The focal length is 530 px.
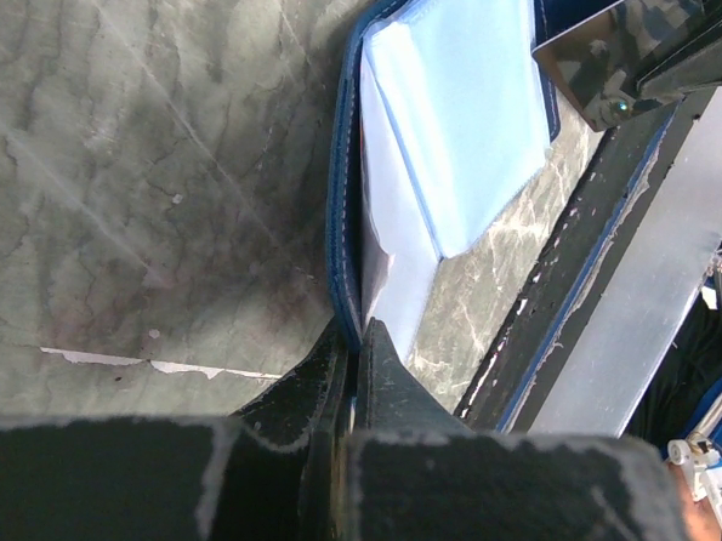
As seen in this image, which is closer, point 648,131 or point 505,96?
point 505,96

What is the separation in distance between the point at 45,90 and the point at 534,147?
6.90 inches

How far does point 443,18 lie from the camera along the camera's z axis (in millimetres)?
151

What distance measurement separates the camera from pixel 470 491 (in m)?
0.03

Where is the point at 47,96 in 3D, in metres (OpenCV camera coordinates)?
(-0.059, -0.033, 0.100)

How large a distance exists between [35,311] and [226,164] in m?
0.05

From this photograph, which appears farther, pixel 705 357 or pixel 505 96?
pixel 705 357

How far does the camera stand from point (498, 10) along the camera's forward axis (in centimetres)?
16.7

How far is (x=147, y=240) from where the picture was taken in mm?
125

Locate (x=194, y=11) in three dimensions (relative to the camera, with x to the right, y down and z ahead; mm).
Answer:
(-35, -55, 111)

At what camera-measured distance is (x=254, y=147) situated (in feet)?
0.44

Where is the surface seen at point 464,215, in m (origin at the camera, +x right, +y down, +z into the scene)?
(0.039, -0.021, 0.197)

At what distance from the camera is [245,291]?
152mm

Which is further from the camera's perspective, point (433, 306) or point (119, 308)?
point (433, 306)

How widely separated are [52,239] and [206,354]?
55mm

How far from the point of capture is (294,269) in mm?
162

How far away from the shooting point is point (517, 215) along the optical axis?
24.7cm

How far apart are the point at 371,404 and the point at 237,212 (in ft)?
0.24

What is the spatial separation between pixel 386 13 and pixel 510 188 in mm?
96

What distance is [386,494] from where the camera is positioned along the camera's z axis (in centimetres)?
3.1

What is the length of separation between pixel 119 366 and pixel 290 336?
5.4cm

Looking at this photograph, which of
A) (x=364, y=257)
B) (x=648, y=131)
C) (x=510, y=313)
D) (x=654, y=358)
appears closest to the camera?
(x=364, y=257)

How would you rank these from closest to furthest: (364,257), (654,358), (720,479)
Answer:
(364,257), (654,358), (720,479)
